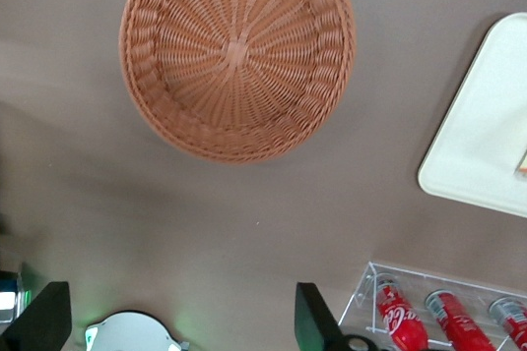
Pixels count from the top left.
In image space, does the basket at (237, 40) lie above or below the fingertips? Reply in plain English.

The basket at (237, 40) appears above the fingertips in the picture.

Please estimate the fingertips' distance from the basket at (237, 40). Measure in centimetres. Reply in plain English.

Something like 41 centimetres.

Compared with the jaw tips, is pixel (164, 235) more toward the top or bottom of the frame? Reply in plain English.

Pixel (164, 235) is nearer the top of the frame than the jaw tips.

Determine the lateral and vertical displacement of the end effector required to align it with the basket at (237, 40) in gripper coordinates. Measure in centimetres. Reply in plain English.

Move the gripper 5 centimetres right and 16 centimetres up.

